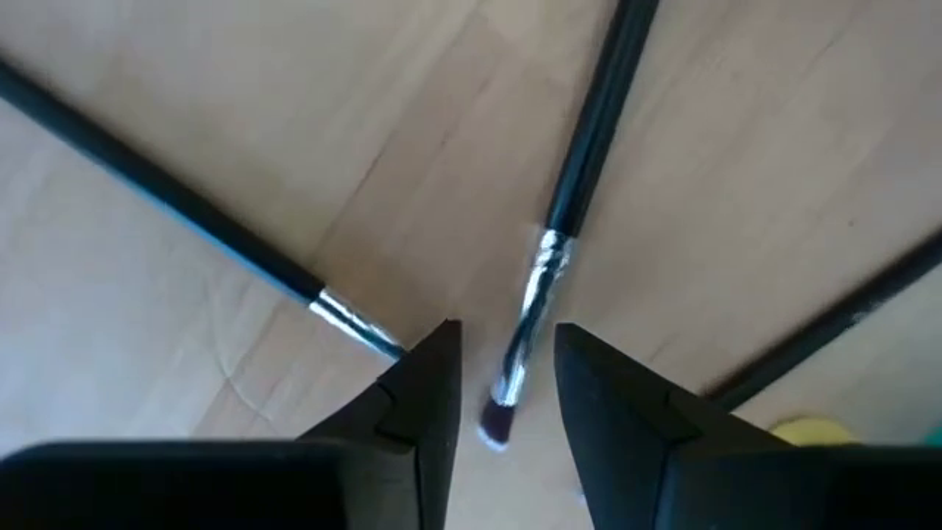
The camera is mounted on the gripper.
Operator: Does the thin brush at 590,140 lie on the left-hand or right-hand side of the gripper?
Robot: right
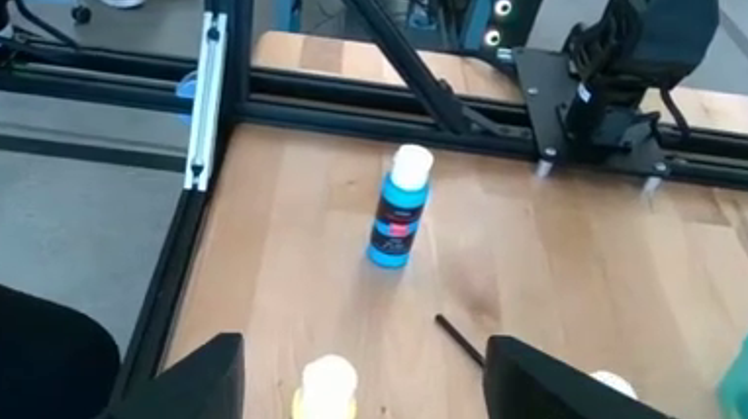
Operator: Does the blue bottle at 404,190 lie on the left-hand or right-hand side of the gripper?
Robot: right
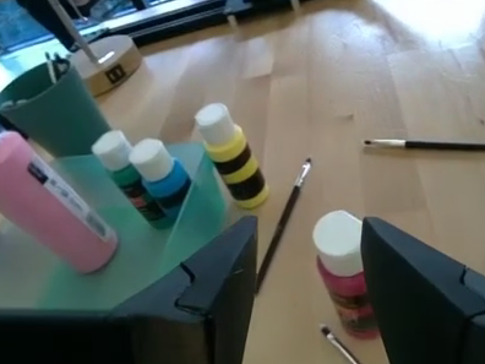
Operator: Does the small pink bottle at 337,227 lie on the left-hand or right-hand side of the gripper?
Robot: right
